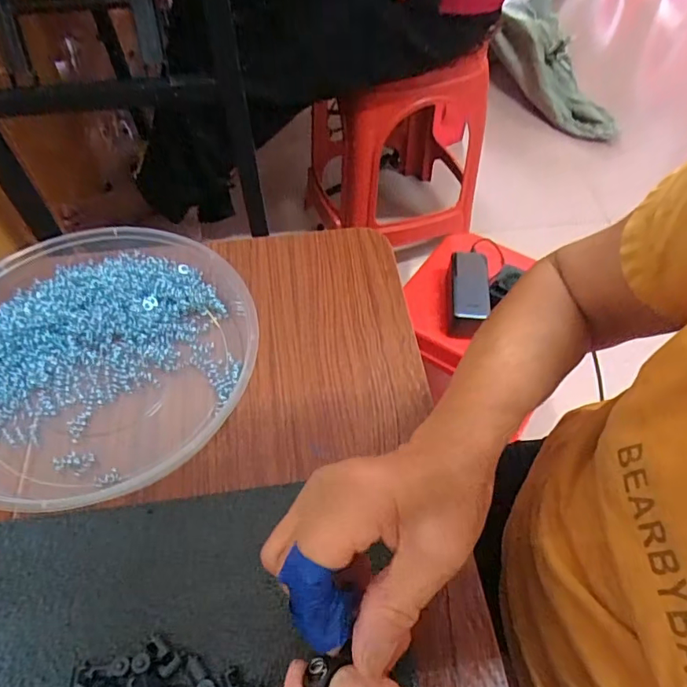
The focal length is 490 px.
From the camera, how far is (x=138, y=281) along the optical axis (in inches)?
15.55

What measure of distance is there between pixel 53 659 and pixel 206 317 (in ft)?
0.810

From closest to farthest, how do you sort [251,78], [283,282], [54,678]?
[54,678] → [283,282] → [251,78]

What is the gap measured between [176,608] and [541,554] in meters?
0.229

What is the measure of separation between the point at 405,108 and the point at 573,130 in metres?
0.839

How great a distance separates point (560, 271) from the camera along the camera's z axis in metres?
0.347

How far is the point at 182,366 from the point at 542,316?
0.848 feet

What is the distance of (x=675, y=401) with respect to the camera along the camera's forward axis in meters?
0.245

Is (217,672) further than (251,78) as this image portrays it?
No

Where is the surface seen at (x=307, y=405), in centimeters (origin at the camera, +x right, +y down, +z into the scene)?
(-2.7, 4.9, 35.9)

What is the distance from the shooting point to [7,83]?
0.662m

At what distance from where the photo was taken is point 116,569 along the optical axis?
276 mm

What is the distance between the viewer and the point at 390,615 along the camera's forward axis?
0.618 ft

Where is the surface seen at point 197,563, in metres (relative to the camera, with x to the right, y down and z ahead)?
(-0.087, 0.132, 0.279)

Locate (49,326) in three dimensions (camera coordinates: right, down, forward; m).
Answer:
(-0.223, -0.010, 0.374)

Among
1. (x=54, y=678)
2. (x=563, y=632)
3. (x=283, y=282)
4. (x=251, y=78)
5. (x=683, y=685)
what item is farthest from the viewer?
(x=251, y=78)

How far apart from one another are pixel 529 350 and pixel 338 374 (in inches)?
5.44

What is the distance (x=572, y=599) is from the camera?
28.0 cm

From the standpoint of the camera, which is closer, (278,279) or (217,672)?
(217,672)

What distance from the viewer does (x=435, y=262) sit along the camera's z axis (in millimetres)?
811

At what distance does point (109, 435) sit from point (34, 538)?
0.259 ft

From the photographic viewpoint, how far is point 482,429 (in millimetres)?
246

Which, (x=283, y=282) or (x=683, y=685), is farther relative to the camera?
(x=283, y=282)
